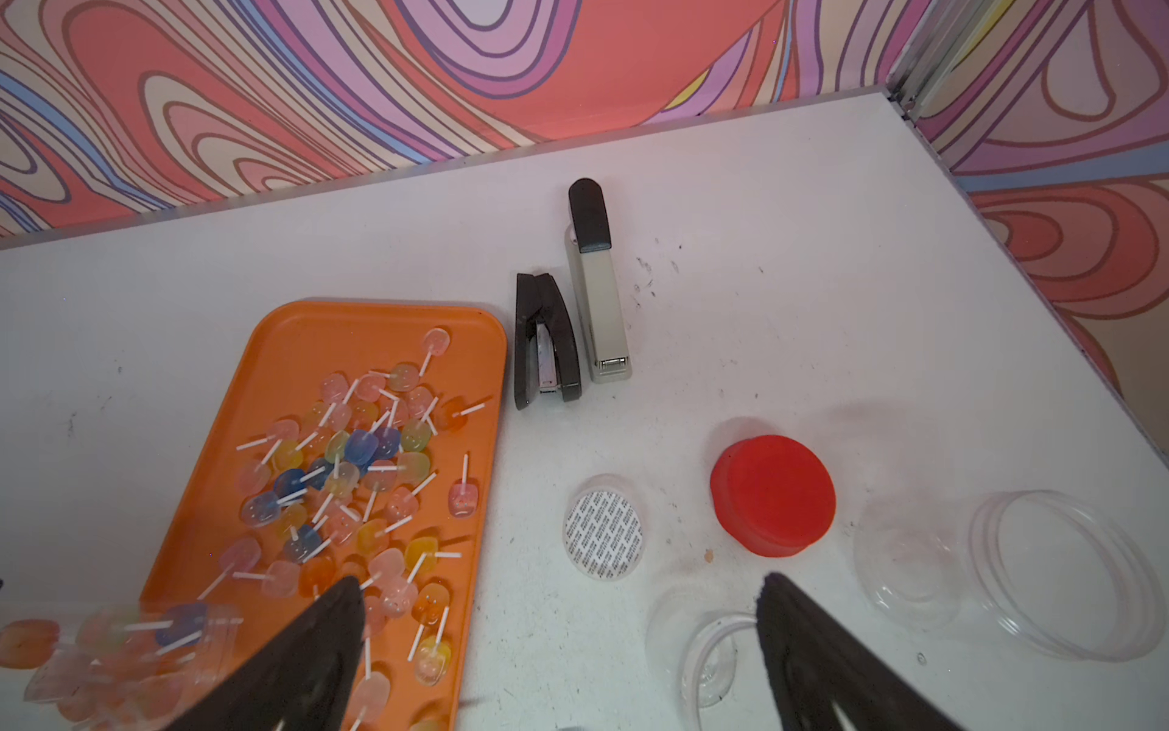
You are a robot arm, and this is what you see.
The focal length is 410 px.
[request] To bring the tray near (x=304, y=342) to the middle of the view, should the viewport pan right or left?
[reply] left
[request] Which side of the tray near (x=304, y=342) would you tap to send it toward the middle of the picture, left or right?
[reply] left
